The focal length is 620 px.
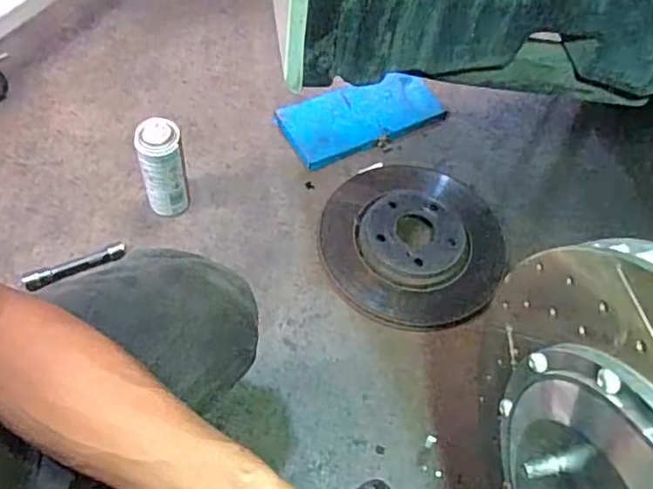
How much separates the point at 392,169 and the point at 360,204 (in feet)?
0.319

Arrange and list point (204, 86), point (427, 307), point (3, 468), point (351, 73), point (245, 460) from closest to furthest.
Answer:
point (245, 460)
point (3, 468)
point (351, 73)
point (427, 307)
point (204, 86)

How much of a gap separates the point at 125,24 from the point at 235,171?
43.1 centimetres

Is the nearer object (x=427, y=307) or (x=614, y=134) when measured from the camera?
(x=427, y=307)

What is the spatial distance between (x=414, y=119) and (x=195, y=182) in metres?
0.411

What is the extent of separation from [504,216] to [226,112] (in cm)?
51.4

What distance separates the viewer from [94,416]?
0.391 m

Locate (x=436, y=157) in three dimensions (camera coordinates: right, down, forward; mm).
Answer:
(196, -155, 1114)

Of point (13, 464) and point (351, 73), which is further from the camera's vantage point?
point (351, 73)

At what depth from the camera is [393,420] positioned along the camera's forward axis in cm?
84.4

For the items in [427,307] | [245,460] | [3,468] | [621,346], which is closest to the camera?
[621,346]

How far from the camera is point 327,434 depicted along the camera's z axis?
32.53 inches

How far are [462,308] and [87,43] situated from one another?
0.854m

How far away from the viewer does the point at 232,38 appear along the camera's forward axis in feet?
3.981

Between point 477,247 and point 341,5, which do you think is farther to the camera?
point 477,247

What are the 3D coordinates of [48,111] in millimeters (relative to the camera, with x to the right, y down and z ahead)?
(-488, -234, 1078)

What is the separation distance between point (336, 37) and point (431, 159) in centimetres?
61.7

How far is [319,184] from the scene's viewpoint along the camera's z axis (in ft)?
3.370

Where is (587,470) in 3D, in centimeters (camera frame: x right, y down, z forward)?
(16.3, 14.1, 39.3)

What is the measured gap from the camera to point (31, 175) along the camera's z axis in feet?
3.316

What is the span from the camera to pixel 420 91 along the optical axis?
45.31 inches

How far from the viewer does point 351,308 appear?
0.922m

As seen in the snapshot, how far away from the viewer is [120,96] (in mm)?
1097
